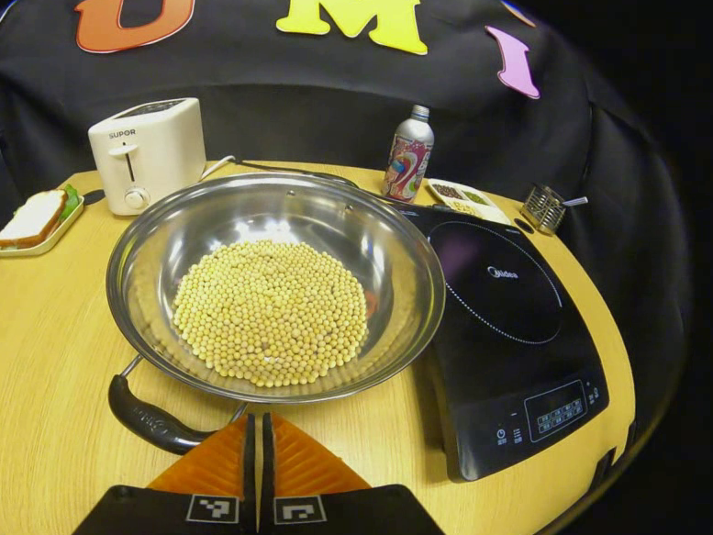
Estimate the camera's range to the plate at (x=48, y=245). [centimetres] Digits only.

20.7

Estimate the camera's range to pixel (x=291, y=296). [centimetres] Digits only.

23.6

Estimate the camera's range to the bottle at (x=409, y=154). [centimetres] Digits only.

40.4

